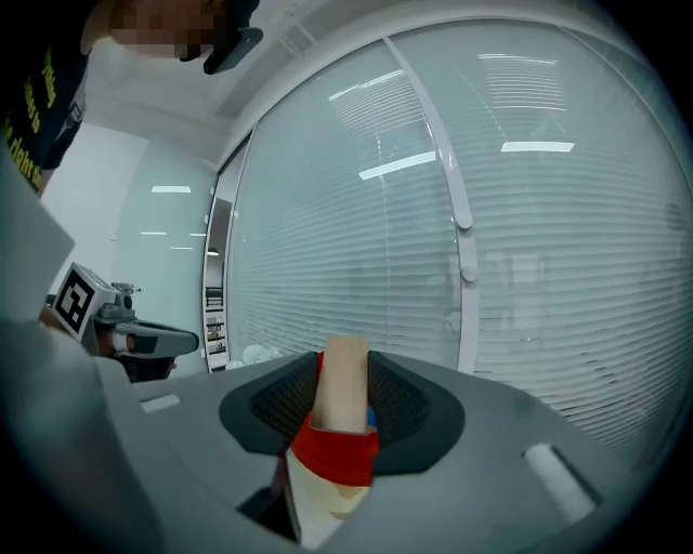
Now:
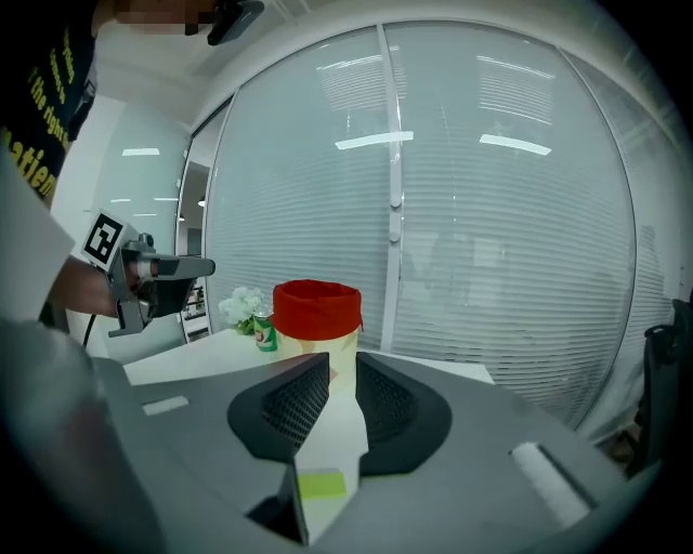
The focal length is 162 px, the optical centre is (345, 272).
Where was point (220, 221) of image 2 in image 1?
[240, 258]
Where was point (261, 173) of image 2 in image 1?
[281, 204]
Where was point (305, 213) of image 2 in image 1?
[335, 249]
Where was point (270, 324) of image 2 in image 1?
hidden
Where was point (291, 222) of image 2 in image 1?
[317, 260]
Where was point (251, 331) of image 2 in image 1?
hidden
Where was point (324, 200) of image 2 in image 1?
[358, 230]
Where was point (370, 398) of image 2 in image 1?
on the gripper
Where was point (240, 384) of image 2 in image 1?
on the gripper
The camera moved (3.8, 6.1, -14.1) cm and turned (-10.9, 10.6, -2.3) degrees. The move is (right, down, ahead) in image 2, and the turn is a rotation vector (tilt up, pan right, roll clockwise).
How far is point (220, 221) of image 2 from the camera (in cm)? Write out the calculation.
Match in image 1: (240, 258)
Lens distortion: too large to triangulate
Depth ≈ 76.0 cm
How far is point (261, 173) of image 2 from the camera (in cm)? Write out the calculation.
Match in image 1: (281, 204)
Lens distortion: too large to triangulate
Depth ≈ 61.7 cm
